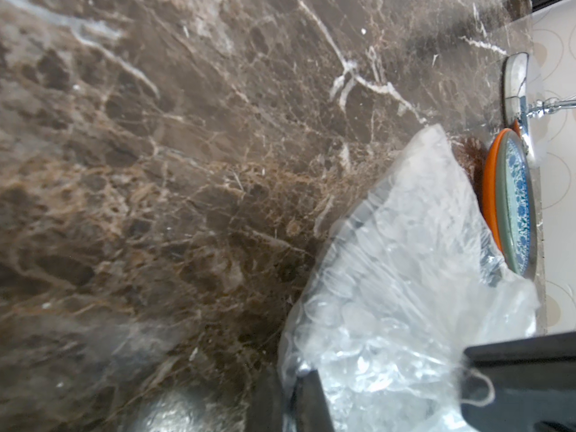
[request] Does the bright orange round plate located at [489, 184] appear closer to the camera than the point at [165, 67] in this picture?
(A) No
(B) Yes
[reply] (A) No
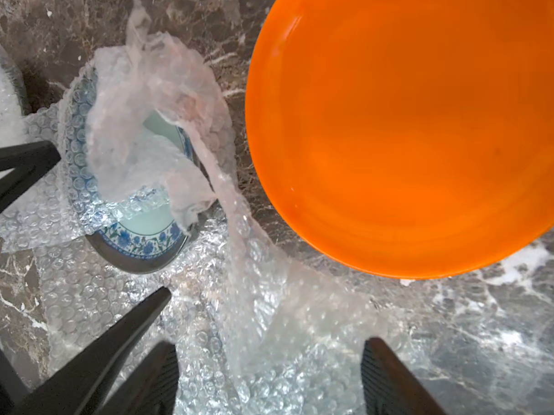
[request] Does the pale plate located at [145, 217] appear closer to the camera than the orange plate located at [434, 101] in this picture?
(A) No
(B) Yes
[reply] (A) No
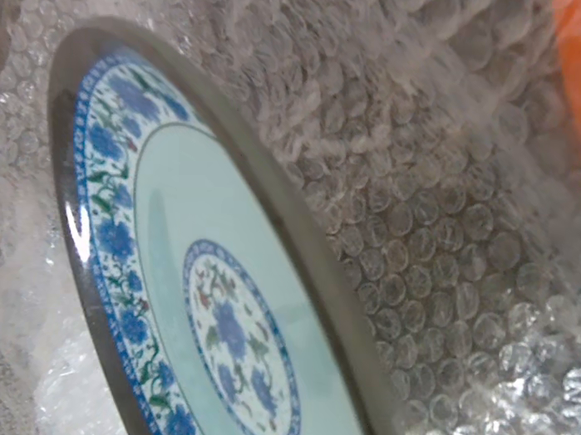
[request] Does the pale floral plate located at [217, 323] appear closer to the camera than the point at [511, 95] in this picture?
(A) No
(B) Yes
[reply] (A) No
